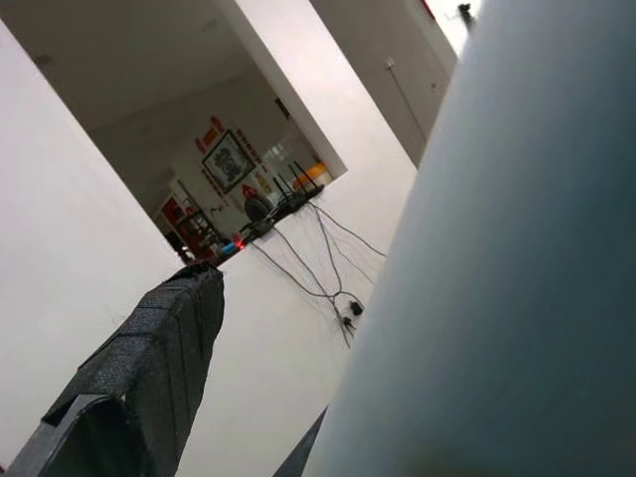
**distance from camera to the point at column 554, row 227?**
roughly 87mm

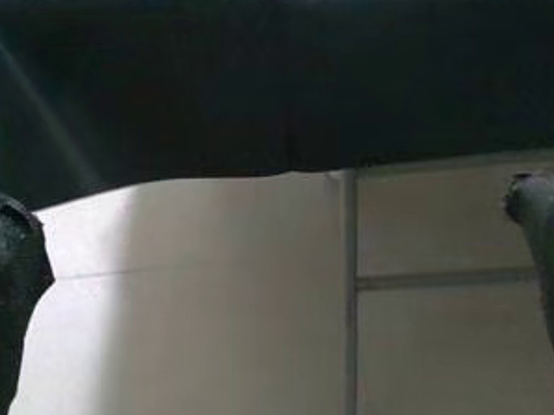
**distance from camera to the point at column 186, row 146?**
roughly 384mm

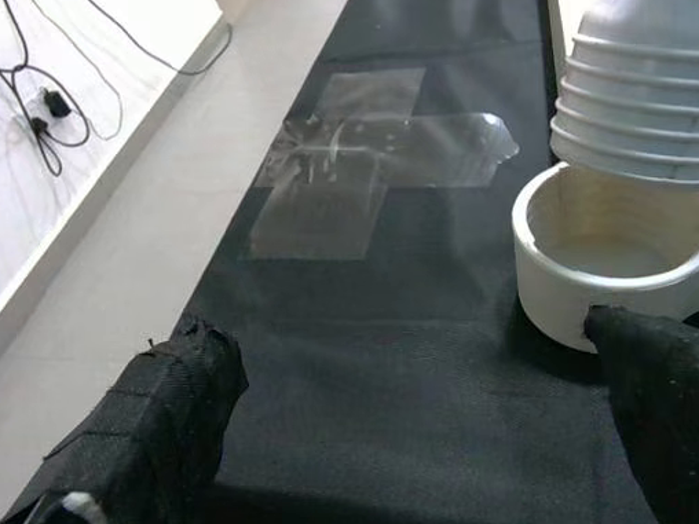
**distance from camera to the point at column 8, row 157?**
roughly 1396mm

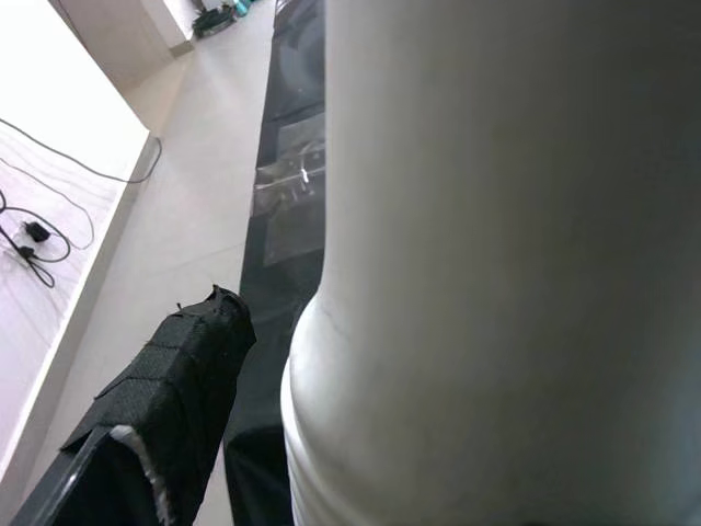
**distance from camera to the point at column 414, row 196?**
roughly 83mm

